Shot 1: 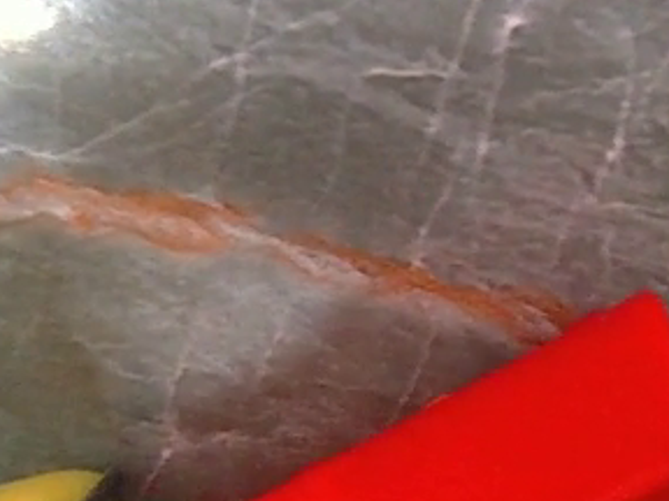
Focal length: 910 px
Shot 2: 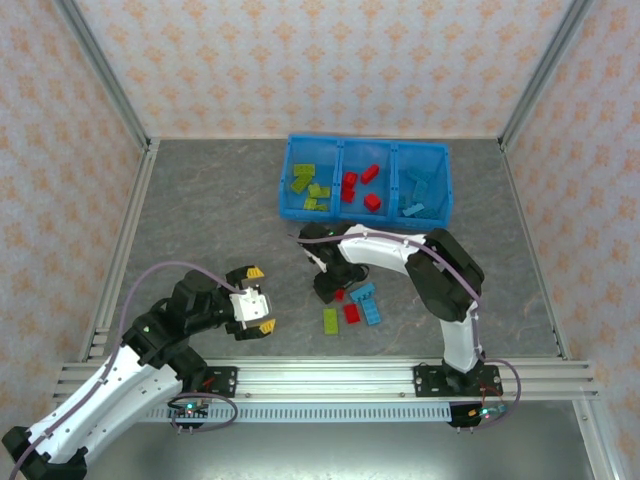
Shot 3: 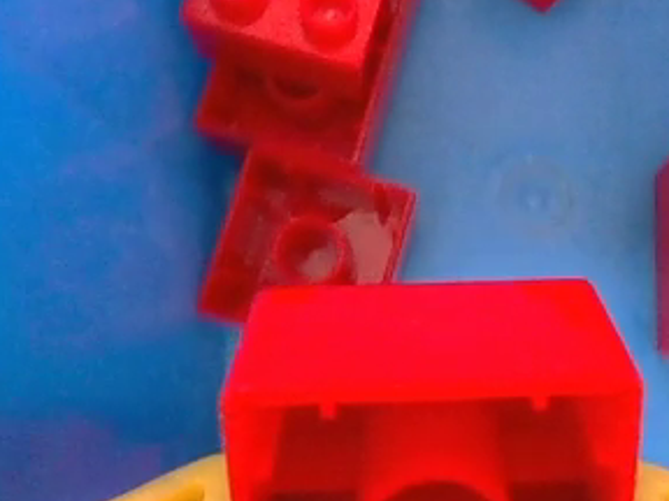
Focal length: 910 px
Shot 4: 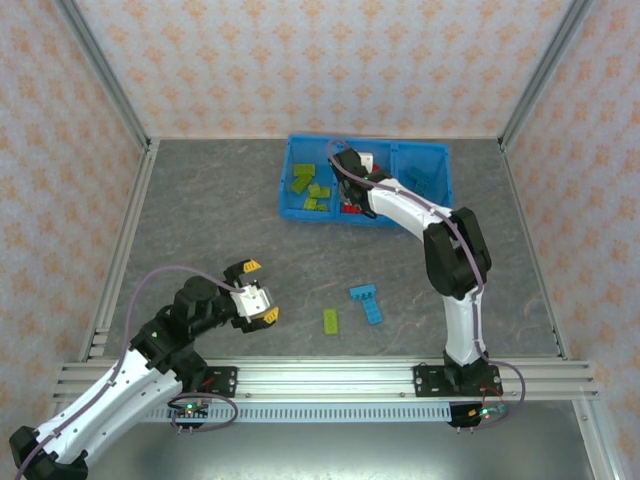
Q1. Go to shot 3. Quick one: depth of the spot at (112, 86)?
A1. ~12.7 centimeters

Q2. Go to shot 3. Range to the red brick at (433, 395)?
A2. ~7.2 centimeters

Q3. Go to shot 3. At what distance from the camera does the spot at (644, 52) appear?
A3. ~18.7 centimeters

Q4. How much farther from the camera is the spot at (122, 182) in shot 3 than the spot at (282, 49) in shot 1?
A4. 6.0 centimeters

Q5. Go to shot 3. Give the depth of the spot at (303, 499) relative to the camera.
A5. ~8.0 centimeters

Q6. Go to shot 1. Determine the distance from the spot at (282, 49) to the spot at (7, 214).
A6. ~2.9 centimeters

